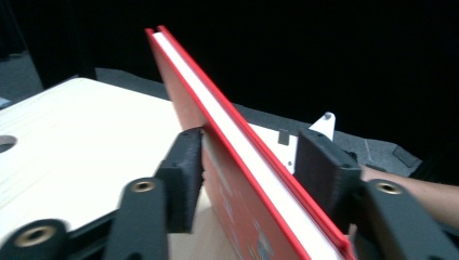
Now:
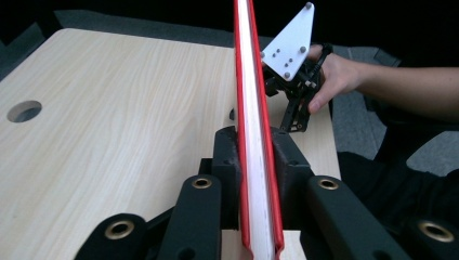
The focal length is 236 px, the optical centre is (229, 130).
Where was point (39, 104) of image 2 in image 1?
[15, 140]
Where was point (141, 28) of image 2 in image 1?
[166, 93]
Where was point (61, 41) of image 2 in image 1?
[71, 87]
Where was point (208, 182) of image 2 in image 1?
on the gripper
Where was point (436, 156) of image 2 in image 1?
out of view
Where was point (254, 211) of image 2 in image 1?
moved
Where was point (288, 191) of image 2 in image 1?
on the gripper
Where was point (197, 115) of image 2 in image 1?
hidden
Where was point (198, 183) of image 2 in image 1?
on the gripper
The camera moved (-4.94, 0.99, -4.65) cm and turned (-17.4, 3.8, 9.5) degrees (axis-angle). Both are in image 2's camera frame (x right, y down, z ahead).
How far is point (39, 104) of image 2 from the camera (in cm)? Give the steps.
In image 1: (15, 140)
Lens distortion: small
Corrected for the turn = (15, 140) rotated by (17.4, -3.8, -9.5) degrees = (-19, 106)
Disparity in x = -19 − 39 = -58 px
Pixels from centre = -19 − 229 = -248 px
Depth = (focal length × move right − pixels from centre × move ahead) / disparity = (236 × (-4.94) − (-248) × (-4.65)) / (-58) = (-1165.84 − 1153.2) / (-58) = -2319.04 / (-58) = 40.0 cm
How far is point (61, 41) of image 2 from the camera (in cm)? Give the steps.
In image 1: (71, 87)
Lens distortion: small
Corrected for the turn = (71, 87) rotated by (17.4, -3.8, -9.5) degrees = (18, 36)
Disparity in x = 18 − 61 = -43 px
Pixels from centre = 18 − 229 = -211 px
Depth = (focal length × move right − pixels from centre × move ahead) / disparity = (236 × (-4.94) − (-211) × (-4.65)) / (-43) = (-1165.84 − 981.15) / (-43) = -2146.99 / (-43) = 49.9 cm
